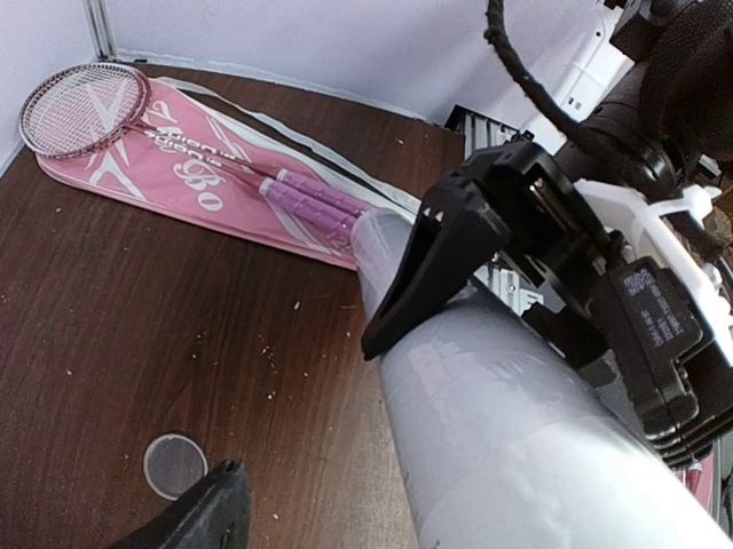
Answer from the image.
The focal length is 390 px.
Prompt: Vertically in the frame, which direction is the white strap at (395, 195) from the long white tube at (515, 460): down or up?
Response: up

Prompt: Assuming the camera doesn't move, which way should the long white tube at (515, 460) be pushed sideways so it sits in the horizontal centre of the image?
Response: left

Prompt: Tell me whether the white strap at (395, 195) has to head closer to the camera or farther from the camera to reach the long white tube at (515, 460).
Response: closer

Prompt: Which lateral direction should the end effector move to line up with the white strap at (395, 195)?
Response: right

